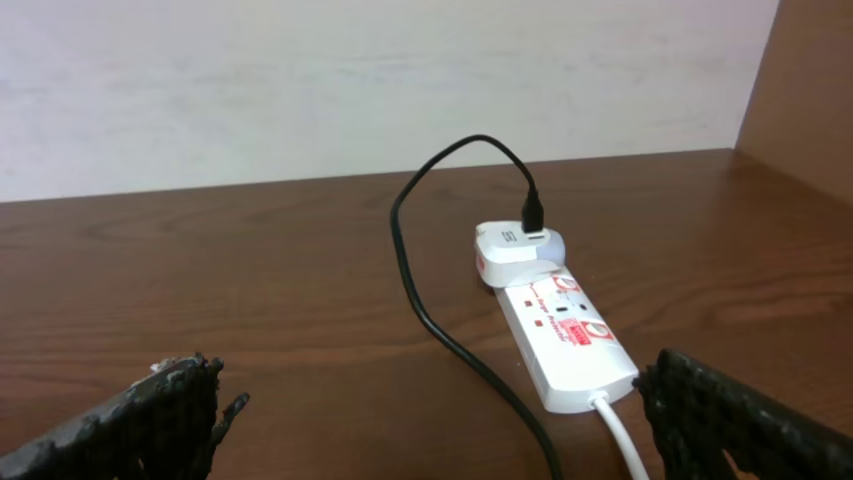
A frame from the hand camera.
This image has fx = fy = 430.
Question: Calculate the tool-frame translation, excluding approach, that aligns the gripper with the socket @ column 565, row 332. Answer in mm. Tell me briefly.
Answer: Move the gripper 100 millimetres right and 117 millimetres down.

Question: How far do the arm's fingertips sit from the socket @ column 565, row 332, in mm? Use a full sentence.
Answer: The straight-line distance between the gripper tips and the socket @ column 565, row 332 is 236 millimetres.

